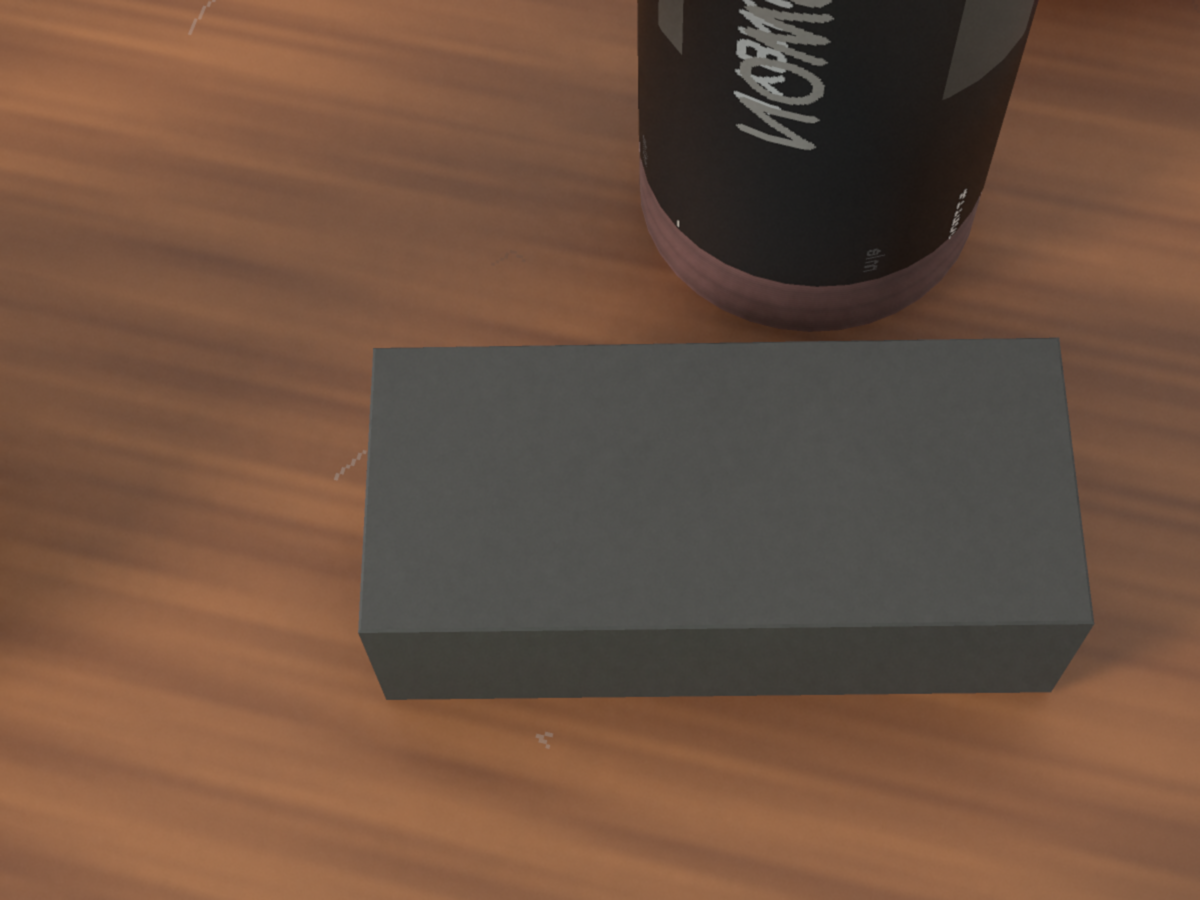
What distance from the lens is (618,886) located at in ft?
0.892

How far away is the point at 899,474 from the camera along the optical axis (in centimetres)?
26.5

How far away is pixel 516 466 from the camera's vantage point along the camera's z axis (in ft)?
0.874

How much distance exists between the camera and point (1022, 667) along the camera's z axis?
27.2 centimetres

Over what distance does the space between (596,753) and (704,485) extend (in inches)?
1.81

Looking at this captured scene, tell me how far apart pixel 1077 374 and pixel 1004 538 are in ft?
0.184

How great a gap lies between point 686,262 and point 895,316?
3.6 centimetres

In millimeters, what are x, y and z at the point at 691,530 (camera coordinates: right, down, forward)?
(13, 11, 262)

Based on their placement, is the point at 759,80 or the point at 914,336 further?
the point at 914,336

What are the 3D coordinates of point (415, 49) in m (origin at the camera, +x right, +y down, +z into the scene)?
(-0.033, -0.072, 0.336)

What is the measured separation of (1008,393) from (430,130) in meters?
0.117

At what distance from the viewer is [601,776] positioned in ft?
0.915

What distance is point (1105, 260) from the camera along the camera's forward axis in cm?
31.4

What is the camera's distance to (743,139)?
26.6cm

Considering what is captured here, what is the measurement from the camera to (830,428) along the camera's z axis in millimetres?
268

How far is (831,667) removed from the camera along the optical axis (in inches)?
10.68

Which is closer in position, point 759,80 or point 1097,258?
point 759,80

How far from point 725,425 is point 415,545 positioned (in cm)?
4.7

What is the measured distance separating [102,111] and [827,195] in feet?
0.450

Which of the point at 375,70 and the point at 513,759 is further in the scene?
the point at 375,70

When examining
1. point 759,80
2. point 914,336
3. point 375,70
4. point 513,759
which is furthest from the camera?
point 375,70

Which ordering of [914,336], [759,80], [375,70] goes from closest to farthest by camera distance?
1. [759,80]
2. [914,336]
3. [375,70]

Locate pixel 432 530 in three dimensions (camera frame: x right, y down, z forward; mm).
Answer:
(-23, 11, 263)
